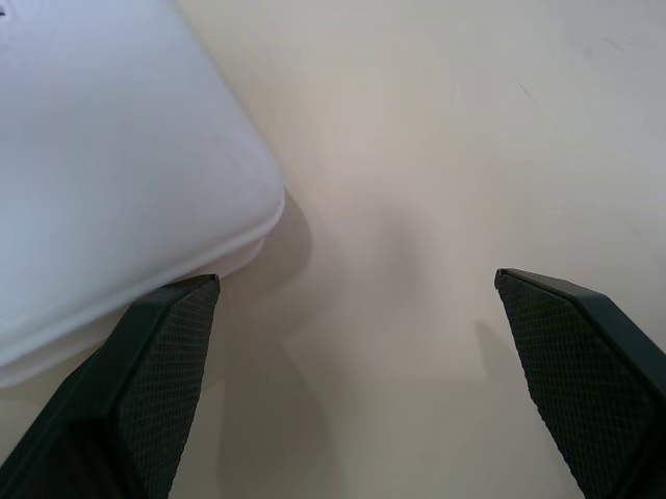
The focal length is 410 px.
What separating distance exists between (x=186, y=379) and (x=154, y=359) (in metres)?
0.014

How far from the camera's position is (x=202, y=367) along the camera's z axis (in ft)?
0.268

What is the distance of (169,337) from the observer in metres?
0.069

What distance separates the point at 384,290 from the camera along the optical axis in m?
0.122

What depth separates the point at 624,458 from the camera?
6.0 centimetres

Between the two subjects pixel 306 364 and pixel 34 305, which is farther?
pixel 306 364

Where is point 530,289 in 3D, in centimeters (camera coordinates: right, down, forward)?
(4.3, 0.9, 8.6)

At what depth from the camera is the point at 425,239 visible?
133 millimetres

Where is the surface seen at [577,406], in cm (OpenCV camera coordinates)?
(4.3, 2.7, 7.0)

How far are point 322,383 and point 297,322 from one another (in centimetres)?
1.7

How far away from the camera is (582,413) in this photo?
0.226ft

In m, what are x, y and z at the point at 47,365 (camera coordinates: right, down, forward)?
(-0.057, 0.023, 0.082)

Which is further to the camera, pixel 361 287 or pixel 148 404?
pixel 361 287

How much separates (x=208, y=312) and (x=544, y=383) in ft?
0.223

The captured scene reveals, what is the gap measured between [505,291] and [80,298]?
0.301 ft

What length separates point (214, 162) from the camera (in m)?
0.102

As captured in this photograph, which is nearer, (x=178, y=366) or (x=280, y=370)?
(x=178, y=366)

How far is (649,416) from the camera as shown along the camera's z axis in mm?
56

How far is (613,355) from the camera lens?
0.205 feet

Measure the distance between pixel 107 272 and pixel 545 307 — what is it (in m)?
0.086
